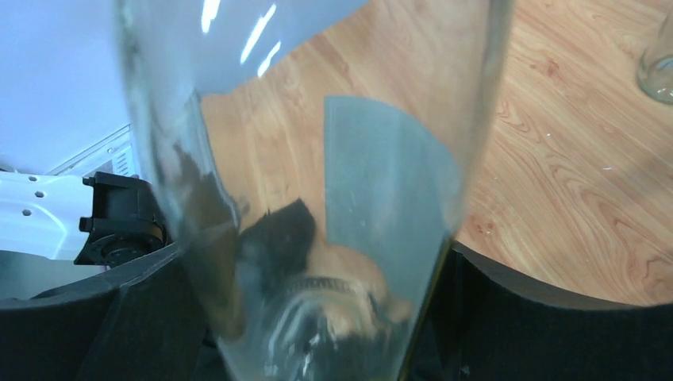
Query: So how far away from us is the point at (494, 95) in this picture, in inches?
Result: 16.7
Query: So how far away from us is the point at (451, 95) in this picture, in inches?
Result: 17.6
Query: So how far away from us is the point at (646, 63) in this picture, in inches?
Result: 14.9
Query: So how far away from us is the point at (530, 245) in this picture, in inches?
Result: 12.9
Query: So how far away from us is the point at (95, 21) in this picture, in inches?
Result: 18.5
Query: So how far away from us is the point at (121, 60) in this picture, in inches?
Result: 20.4
